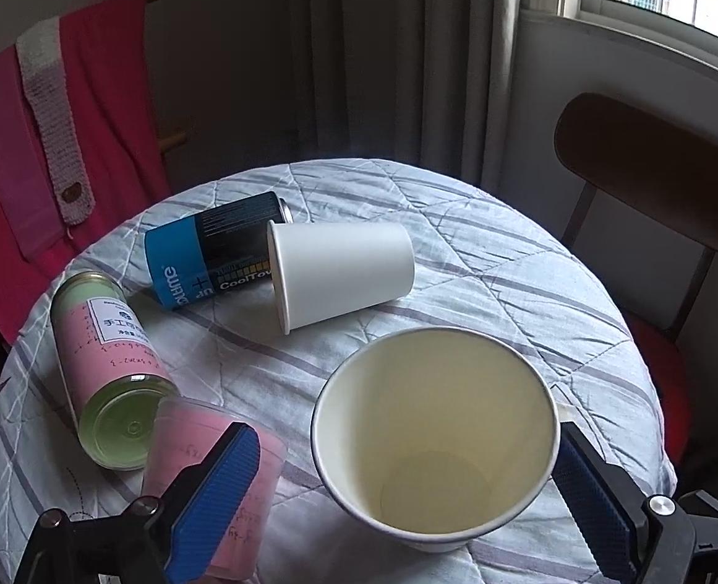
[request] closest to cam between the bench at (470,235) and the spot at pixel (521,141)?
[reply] Going with the bench at (470,235).
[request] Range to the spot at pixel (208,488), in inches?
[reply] About 3.2 inches.
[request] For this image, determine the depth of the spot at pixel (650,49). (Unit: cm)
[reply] Somewhere near 43.6 centimetres.
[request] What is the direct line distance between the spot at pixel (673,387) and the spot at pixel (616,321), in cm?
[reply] Somewhere around 42.7 centimetres.
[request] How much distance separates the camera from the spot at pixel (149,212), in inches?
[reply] 16.2 inches, roughly.
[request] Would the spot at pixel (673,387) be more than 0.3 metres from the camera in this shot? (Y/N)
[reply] Y
